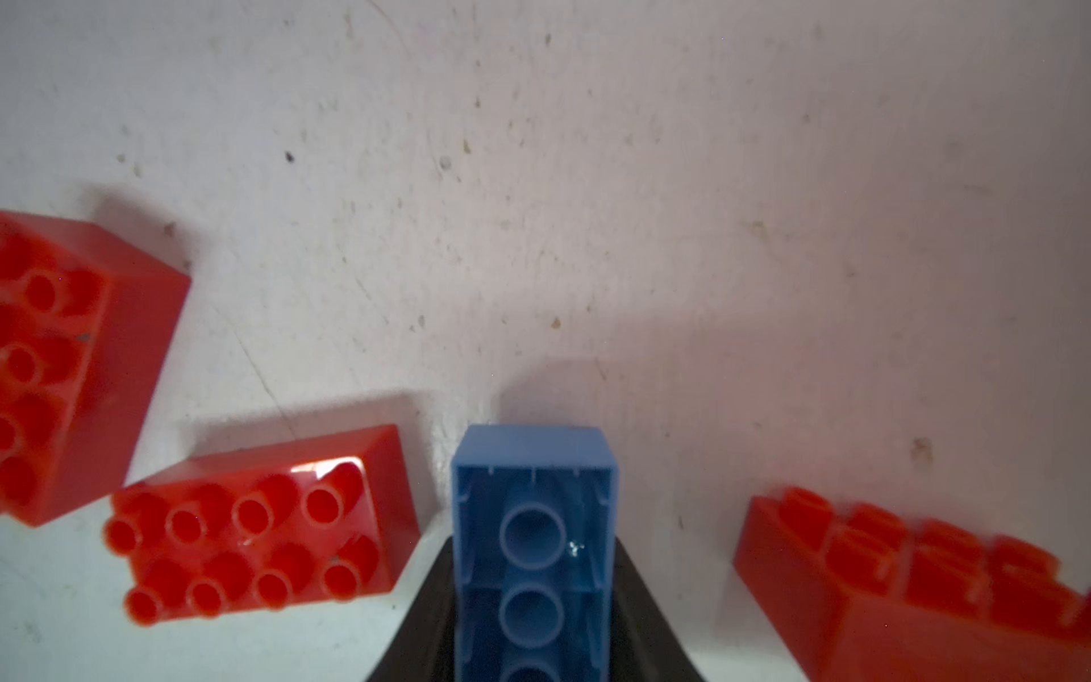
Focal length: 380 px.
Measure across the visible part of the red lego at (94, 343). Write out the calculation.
Physical size ≈ 6.9 cm
Opposite edges: (94, 225), (94, 499)
Size in pixels = 499 − 225 = 274 px
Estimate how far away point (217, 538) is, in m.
0.090
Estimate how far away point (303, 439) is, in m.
0.103
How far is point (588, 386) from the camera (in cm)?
9.6
